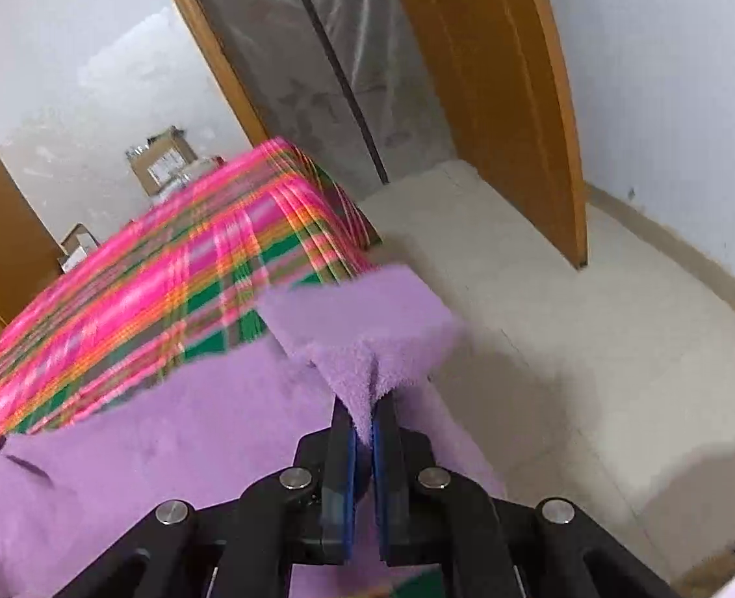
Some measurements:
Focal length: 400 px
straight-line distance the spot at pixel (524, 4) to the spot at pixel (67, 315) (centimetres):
106.8
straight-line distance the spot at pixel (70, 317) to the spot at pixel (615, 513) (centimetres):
103.1
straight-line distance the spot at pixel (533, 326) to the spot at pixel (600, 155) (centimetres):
65.5
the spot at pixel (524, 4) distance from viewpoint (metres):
0.664
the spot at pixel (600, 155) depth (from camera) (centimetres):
112.5
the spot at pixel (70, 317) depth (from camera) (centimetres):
45.8
